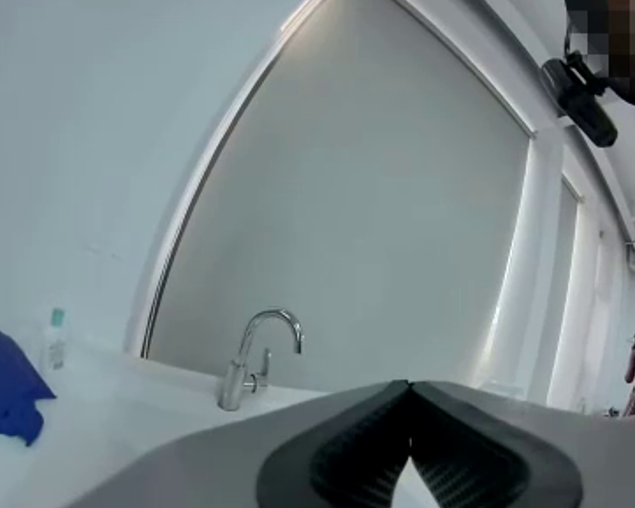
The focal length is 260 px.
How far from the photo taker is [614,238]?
1764 millimetres

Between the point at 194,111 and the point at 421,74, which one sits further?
the point at 421,74

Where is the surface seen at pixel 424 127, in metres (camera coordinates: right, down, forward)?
(0.447, -0.576, 1.052)

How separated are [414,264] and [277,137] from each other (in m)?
0.695

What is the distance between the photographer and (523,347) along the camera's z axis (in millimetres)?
1097

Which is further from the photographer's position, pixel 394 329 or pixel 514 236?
pixel 514 236

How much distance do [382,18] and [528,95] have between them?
1038mm

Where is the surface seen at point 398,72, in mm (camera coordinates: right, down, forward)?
(306, -807, 1007)

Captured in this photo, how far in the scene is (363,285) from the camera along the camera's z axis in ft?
3.123

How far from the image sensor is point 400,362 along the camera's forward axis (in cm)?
100.6

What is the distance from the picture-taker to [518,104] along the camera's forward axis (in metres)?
1.268

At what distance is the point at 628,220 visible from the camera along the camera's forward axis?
166.4cm

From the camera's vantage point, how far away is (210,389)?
59.9 centimetres

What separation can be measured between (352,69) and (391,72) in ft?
0.634

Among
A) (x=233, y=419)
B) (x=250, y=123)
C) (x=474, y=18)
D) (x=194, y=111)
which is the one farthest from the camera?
(x=474, y=18)

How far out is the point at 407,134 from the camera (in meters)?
1.021

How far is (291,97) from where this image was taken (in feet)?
2.838

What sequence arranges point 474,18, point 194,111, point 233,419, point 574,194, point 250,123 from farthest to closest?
point 574,194 → point 474,18 → point 250,123 → point 194,111 → point 233,419

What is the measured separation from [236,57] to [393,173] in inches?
26.17

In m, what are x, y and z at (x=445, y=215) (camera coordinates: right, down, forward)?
(0.569, -0.181, 1.097)

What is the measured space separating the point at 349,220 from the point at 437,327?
0.629 meters

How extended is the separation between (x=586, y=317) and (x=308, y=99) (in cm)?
272.9

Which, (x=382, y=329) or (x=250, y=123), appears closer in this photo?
(x=250, y=123)
